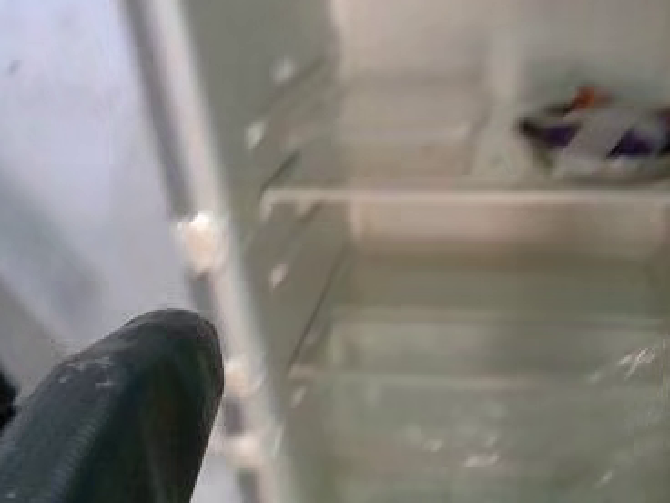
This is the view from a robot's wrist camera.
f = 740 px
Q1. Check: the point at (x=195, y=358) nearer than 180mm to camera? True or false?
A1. True.

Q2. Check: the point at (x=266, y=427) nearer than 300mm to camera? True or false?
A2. False.

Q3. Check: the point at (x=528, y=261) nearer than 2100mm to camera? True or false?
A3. True.

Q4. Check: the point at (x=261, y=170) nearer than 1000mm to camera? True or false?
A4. True.

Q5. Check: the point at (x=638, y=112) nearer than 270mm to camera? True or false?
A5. False.

